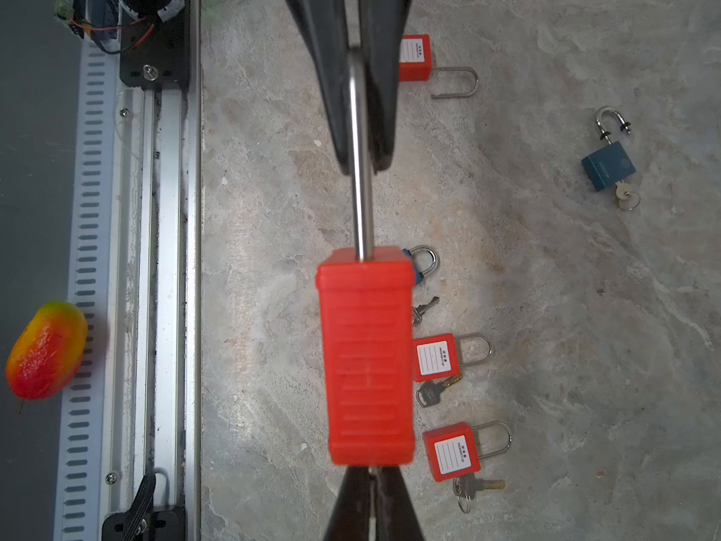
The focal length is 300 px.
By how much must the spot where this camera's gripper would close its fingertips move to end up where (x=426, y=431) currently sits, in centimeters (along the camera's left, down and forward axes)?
(-6.8, 9.9, 21.1)

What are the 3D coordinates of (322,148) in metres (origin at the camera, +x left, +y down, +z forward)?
(0.043, -0.128, 0.355)

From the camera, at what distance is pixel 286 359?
31.3cm

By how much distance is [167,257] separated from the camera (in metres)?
0.33

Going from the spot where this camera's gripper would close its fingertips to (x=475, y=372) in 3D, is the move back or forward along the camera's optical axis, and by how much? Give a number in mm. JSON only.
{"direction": "forward", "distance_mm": 222}

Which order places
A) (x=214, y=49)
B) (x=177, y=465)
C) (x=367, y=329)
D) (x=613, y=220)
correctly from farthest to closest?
(x=214, y=49) > (x=613, y=220) > (x=177, y=465) > (x=367, y=329)

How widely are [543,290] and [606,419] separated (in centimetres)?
14.0

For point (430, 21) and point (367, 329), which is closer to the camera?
point (367, 329)

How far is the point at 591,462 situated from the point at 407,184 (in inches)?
13.22

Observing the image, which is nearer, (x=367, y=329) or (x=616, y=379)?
(x=367, y=329)

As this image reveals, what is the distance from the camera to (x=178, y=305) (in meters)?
0.32

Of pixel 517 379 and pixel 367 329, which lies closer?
pixel 367 329

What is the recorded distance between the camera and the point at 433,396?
30.6 cm

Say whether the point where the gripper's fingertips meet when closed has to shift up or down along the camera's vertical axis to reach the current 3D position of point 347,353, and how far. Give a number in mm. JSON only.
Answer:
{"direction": "up", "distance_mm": 40}

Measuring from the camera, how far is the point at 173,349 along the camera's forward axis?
31.1 centimetres

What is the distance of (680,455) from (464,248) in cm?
30.1

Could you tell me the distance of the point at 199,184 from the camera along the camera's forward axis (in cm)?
34.6

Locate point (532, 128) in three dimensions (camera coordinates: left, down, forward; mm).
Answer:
(-202, -154, 364)

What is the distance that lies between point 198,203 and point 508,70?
38.9cm

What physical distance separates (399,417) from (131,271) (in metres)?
0.36

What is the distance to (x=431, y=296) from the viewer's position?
0.33 metres

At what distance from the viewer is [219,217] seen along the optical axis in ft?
1.11

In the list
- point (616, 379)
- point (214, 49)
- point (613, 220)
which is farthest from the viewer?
point (214, 49)

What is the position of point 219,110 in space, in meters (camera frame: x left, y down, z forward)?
(0.161, -0.169, 0.362)

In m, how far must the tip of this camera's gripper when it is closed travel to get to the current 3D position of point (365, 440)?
0.03

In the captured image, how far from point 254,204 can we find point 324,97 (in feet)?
0.97

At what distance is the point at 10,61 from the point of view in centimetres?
36.2
